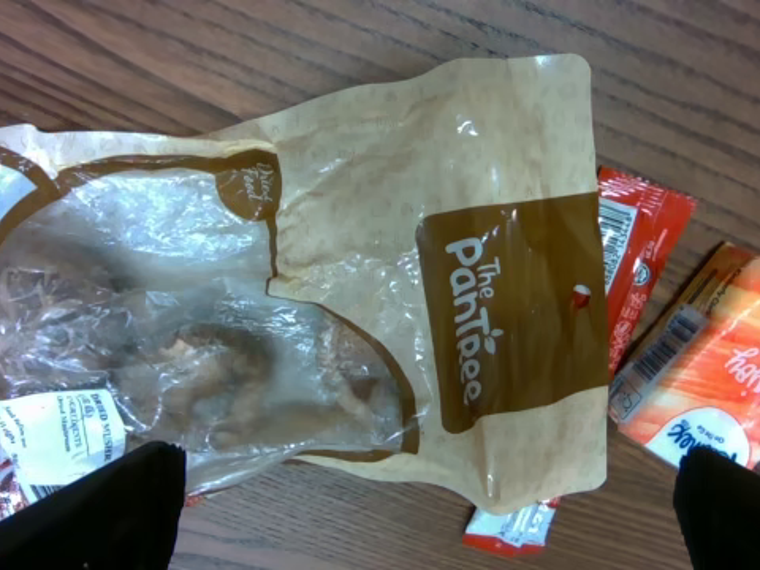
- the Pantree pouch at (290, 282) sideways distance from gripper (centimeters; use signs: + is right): -4.5
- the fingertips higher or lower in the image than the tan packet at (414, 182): lower
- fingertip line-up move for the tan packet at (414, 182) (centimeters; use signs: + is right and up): [-0.6, 3.5]
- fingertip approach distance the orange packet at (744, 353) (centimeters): 7.1
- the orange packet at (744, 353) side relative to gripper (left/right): right
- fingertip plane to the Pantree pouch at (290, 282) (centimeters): 7.4
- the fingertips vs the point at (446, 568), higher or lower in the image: higher
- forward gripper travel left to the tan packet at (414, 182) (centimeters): 7.7
